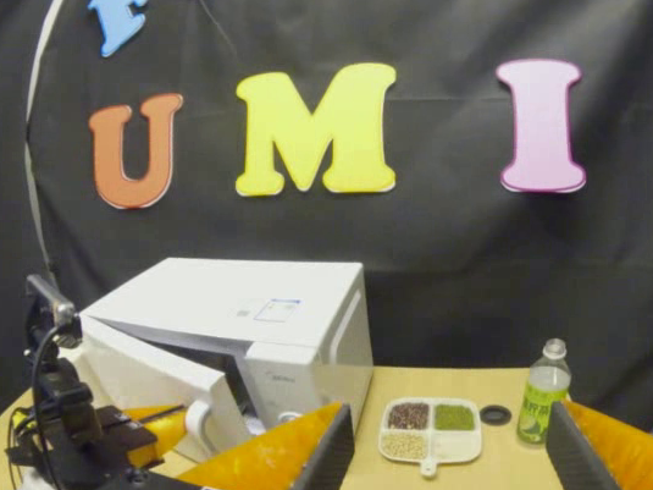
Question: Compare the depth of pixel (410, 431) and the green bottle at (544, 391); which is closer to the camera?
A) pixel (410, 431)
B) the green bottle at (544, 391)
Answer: B

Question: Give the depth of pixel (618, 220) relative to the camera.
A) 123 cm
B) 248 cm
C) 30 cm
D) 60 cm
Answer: D

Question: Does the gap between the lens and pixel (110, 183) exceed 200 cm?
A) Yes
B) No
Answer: B

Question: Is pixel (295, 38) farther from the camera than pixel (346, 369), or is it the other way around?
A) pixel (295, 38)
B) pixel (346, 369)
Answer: A

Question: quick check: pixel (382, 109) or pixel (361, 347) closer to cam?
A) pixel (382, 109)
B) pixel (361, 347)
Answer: B

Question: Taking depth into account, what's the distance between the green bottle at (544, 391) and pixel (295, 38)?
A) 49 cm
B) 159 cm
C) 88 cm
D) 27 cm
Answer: C

